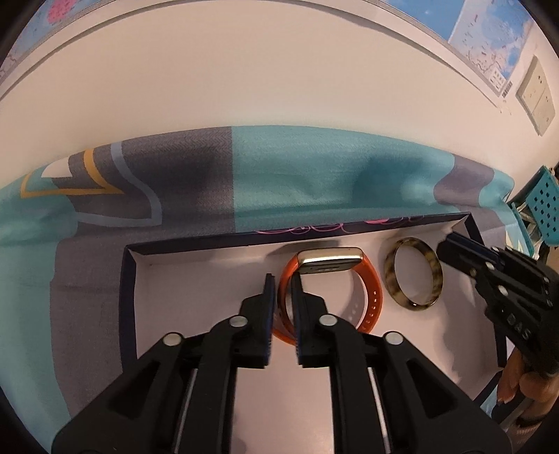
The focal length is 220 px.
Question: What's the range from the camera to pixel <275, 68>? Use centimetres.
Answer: approx. 11.1 centimetres

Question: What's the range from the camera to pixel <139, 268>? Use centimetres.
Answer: approx. 10.7 centimetres

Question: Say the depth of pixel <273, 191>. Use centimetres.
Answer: approx. 17.5 centimetres

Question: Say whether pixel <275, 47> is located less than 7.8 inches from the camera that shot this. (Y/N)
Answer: Y

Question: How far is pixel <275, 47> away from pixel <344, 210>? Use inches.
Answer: approx. 6.1 inches

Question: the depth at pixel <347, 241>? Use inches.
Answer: approx. 5.5 inches

